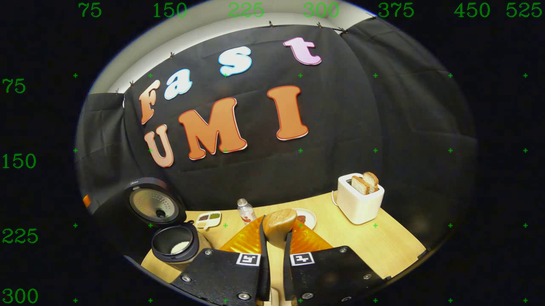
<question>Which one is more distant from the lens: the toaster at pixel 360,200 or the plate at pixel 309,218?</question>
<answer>I'd go with the plate.</answer>
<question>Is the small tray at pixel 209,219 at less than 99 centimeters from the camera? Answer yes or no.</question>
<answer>yes</answer>
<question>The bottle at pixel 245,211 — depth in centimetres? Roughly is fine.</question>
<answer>Estimated at 48 centimeters.</answer>
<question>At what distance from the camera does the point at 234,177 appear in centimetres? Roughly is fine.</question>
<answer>It's about 73 centimeters away.</answer>
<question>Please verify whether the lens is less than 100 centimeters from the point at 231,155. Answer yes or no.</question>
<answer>yes</answer>
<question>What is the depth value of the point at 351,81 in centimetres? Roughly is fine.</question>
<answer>Estimated at 58 centimeters.</answer>
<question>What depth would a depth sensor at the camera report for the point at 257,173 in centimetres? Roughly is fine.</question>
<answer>Maybe 72 centimeters.</answer>
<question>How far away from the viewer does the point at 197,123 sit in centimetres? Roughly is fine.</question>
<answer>Roughly 64 centimeters.</answer>
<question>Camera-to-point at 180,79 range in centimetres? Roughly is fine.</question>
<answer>It's about 57 centimeters away.</answer>
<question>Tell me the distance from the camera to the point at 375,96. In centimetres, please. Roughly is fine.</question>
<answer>Somewhere near 58 centimeters.</answer>
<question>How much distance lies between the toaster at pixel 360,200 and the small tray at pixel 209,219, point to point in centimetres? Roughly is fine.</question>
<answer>~75 centimeters</answer>
